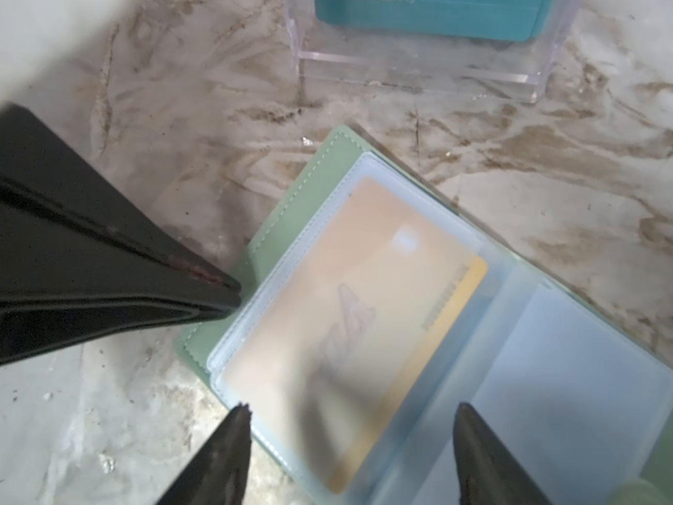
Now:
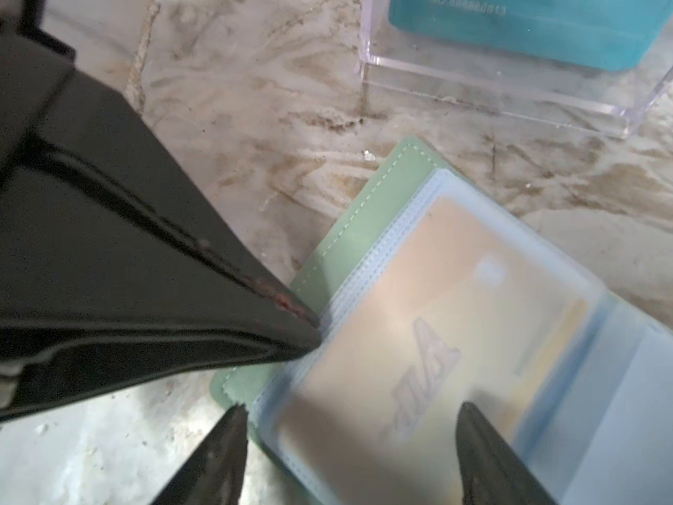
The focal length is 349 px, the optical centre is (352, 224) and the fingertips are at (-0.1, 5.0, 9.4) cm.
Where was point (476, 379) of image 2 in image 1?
[390, 333]
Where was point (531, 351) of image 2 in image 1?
[438, 308]
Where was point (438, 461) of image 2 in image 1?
[359, 404]
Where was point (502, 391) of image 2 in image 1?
[412, 343]
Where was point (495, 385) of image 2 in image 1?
[406, 338]
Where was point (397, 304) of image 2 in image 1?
[325, 272]
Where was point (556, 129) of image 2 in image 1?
[472, 101]
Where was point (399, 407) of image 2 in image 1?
[324, 358]
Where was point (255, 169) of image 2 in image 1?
[209, 163]
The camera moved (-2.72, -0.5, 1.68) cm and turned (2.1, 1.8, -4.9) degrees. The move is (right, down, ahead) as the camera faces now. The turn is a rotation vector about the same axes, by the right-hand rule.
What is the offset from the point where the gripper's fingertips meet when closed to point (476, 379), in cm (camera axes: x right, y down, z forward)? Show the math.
Match in image 1: (390, 333)
Lens distortion: small
Without the rotation = (390, 333) rotated by (-2.1, -1.8, 4.9) degrees = (369, 349)
Disparity in x = 369 − 476 = -107 px
Pixels from centre = 369 − 352 = 17 px
Depth = (focal length × move right − pixels from centre × move ahead) ÷ disparity = (349 × (-2.72) − 17 × 1.68) ÷ (-107) = (-949.28 − 28.56) ÷ (-107) = -977.84 ÷ (-107) = 9.1 cm
Right of the camera ≈ 3.3 cm
Down from the camera ≈ 3.8 cm
Offset = (right, down, depth) − fingertips = (3.3, 3.8, 9.1) − (-0.1, 5.0, 9.4) = (3.4, -1.2, -0.3) cm
Between the fingers? maybe
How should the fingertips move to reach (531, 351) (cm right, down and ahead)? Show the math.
Match in image 1: (438, 308)
Lens distortion: small
Without the rotation = (438, 308) rotated by (-2.1, -1.8, 4.9) degrees = (419, 328)
Disparity in x = 419 − 531 = -112 px
Pixels from centre = 419 − 352 = 67 px
Depth = (focal length × move right − pixels from centre × move ahead) ÷ disparity = (349 × (-2.72) − 67 × 1.68) ÷ (-112) = (-949.28 − 112.56) ÷ (-112) = -1061.84 ÷ (-112) = 9.5 cm
Right of the camera ≈ 4.9 cm
Down from the camera ≈ 3.2 cm
Offset = (right, down, depth) − fingertips = (4.9, 3.2, 9.5) − (-0.1, 5.0, 9.4) = (5.0, -1.8, 0.1) cm
Between the fingers? maybe
